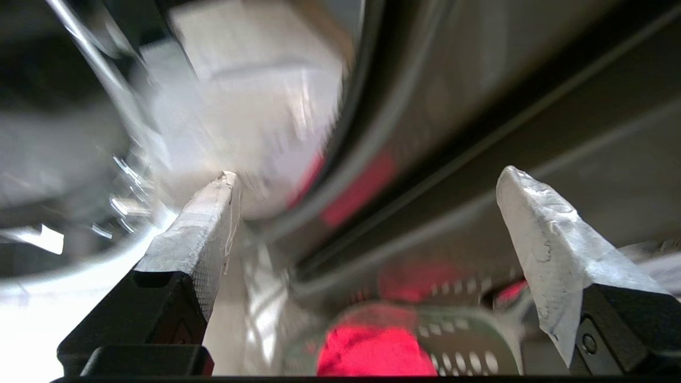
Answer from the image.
Looking at this photo, would you say pixel (400, 364) is nearer to the camera than pixel (263, 318)?
(1) Yes
(2) No
Answer: 1
distance from pixel (287, 325) to pixel (263, 318)?
(1) 5 centimeters
(2) 7 centimeters
(3) 9 centimeters
Answer: 1
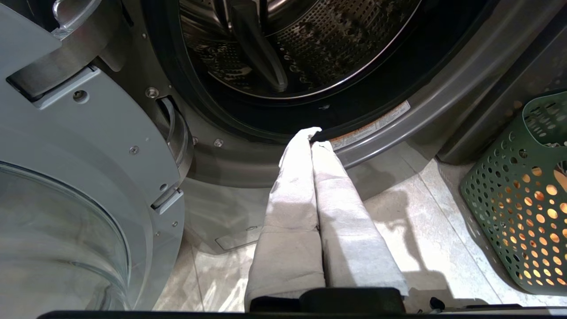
Looking at this photo, would you say pixel (552, 243) is nearer to the camera than pixel (43, 207)?
(1) Yes
(2) No
Answer: 2
distance from pixel (552, 243) to pixel (46, 160)?
(1) 161 centimeters
(2) 708 centimeters
(3) 77 centimeters
(4) 337 centimeters
Answer: 3
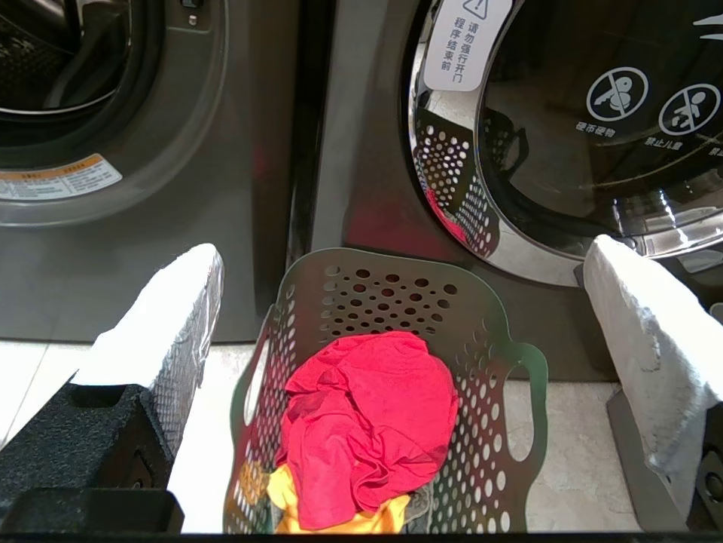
Looking at this photo, would you say pixel (72, 229) is nearer to the camera than pixel (678, 55)?
(1) No
(2) Yes
Answer: 1
distance from pixel (678, 55) to pixel (72, 229)?
(1) 138 centimeters
(2) 66 centimeters
(3) 15 centimeters
(4) 32 centimeters
Answer: 2
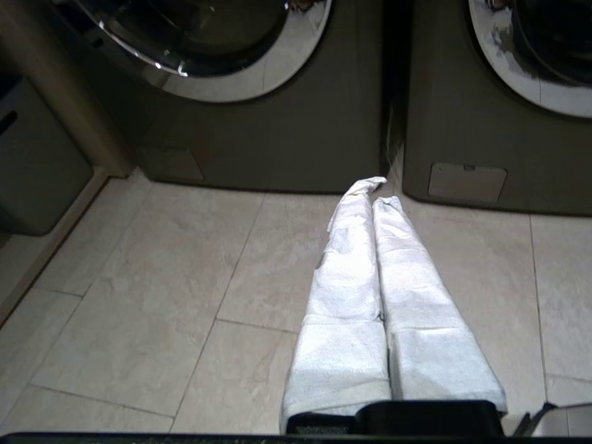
Looking at this photo, would you say pixel (234, 185) is nearer to the camera than pixel (86, 44)?
(1) No
(2) Yes
Answer: 1
distance from pixel (97, 172) to pixel (86, 44)?
(1) 42 centimeters
(2) 140 centimeters
(3) 77 centimeters
Answer: 1
